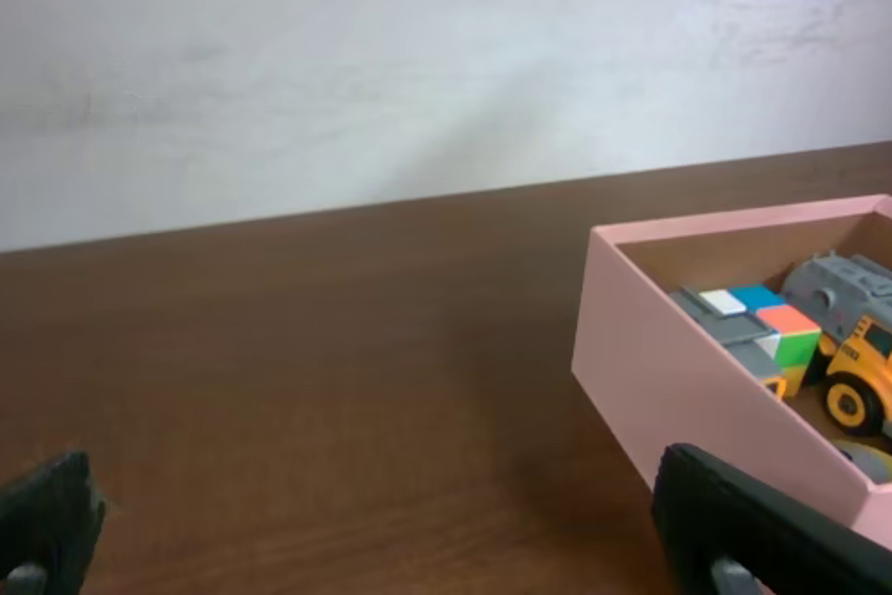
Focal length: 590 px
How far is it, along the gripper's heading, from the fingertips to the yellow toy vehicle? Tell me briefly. Approximately 18.0 centimetres.
